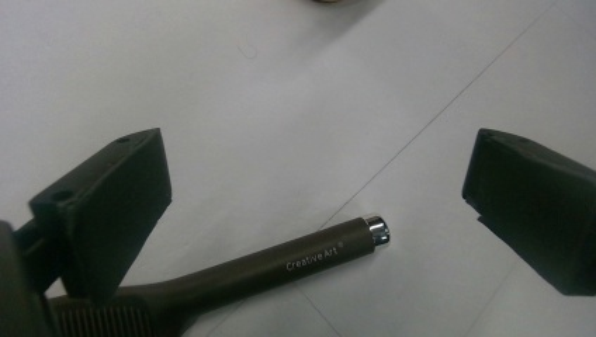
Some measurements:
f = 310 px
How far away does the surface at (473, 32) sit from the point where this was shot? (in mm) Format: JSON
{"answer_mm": 226}

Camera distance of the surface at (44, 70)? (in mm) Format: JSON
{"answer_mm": 169}

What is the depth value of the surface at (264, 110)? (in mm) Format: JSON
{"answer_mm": 181}

